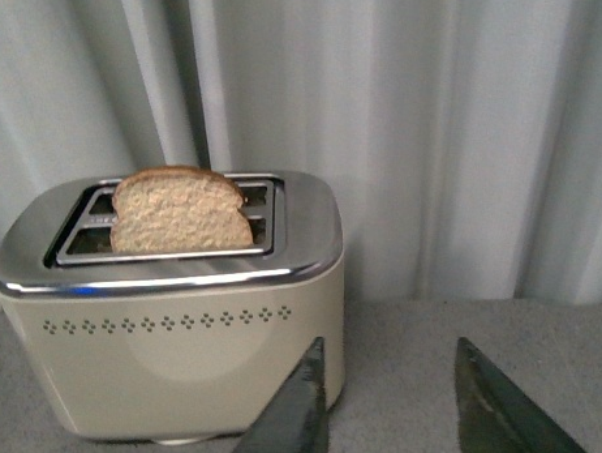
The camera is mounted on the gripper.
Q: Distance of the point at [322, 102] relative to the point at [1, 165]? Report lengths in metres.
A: ~0.337 metres
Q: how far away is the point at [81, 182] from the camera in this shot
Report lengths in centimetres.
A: It's roughly 46.4 centimetres from the lens.
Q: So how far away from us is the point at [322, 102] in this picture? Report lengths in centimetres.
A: It's about 52.2 centimetres away.
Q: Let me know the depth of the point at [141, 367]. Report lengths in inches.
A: Somewhere near 15.2 inches.
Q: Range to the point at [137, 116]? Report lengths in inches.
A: It's roughly 20.5 inches from the lens.
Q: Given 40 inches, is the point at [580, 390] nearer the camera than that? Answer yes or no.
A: yes
